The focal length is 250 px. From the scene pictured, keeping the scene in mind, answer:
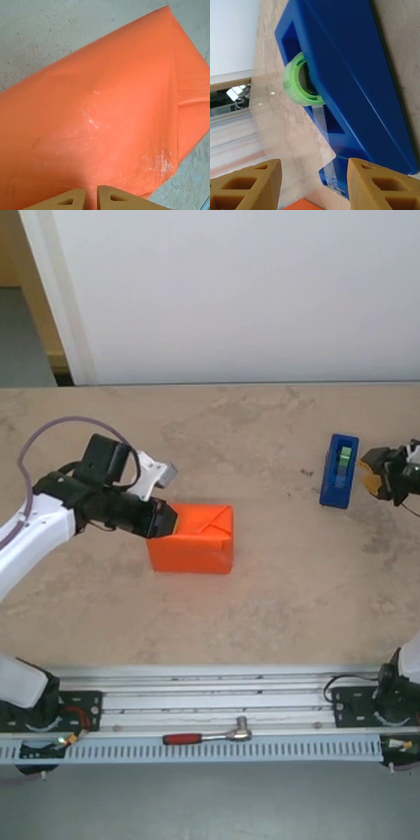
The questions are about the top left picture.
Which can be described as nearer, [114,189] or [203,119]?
[114,189]

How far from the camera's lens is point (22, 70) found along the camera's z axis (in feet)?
0.78

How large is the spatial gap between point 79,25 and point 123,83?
0.639 ft

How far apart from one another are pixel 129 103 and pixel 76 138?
28 millimetres

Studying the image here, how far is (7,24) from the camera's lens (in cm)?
23.6

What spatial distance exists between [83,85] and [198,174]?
0.31 metres

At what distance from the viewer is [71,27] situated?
27.4cm

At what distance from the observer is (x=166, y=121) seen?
4.57 inches

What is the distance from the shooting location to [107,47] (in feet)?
0.36

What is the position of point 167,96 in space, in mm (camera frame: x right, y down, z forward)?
(29, -4, 119)

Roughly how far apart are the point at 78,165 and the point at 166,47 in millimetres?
73

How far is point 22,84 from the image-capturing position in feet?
0.31

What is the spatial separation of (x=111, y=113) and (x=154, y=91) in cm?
2.5

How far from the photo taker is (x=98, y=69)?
10.3 cm

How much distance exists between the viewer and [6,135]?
8.4 centimetres

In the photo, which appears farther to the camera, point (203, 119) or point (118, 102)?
point (203, 119)

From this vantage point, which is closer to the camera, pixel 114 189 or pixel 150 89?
pixel 114 189

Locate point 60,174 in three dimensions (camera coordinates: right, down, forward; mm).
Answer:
(-16, 25, 90)

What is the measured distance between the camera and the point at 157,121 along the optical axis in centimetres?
11.3

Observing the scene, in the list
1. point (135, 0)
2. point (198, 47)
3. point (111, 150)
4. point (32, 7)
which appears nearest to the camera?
point (111, 150)

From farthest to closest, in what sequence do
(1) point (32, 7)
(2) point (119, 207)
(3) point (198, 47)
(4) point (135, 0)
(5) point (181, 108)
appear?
(3) point (198, 47)
(4) point (135, 0)
(1) point (32, 7)
(5) point (181, 108)
(2) point (119, 207)

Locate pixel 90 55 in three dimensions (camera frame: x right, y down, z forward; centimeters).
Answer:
(-0.6, -2.1, 10.6)
